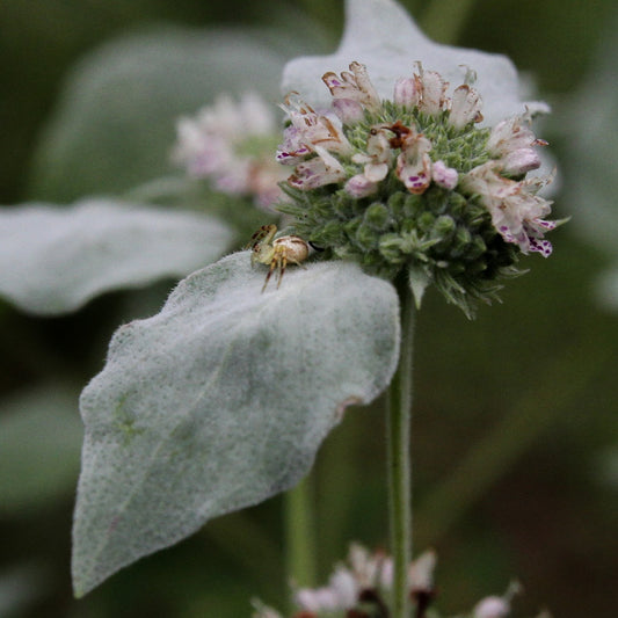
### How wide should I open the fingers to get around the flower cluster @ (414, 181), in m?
0.021 m or so.

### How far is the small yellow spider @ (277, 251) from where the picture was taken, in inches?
3.8 in.

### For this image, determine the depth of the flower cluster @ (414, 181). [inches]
Looks like 3.7 in.

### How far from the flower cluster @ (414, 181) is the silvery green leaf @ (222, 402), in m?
Somewhere around 0.021 m.

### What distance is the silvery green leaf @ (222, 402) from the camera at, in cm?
Close to 9.0 cm.

